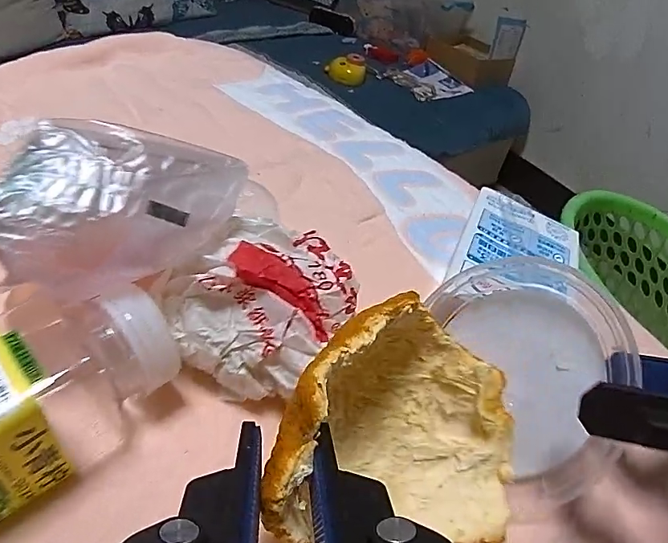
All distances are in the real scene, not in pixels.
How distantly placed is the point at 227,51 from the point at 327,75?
90.3 centimetres

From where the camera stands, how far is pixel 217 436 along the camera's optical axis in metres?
0.178

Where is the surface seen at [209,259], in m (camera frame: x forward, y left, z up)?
(0.171, 0.044, 0.004)

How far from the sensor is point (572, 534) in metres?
0.166

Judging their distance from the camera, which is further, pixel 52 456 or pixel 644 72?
pixel 644 72

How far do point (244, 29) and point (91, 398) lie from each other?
1718mm

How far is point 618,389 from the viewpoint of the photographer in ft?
0.448

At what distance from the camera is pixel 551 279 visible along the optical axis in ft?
0.564

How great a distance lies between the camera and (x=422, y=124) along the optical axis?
1215 millimetres

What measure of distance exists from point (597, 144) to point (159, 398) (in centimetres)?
166.7

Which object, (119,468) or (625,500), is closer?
(119,468)

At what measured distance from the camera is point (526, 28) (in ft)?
4.825

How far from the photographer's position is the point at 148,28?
1600mm

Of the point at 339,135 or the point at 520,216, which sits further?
the point at 339,135

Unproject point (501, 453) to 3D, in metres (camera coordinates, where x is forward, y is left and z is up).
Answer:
(0.158, -0.060, -0.062)

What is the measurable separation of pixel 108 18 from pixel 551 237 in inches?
71.76

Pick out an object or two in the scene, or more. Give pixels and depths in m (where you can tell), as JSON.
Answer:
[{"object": "crumpled red-and-white wrapper", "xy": [271, 298], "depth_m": 0.173}, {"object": "large orange peel", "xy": [409, 410], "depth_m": 0.154}, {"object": "clear bag", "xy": [103, 202]}]

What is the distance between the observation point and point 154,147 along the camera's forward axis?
0.522 feet
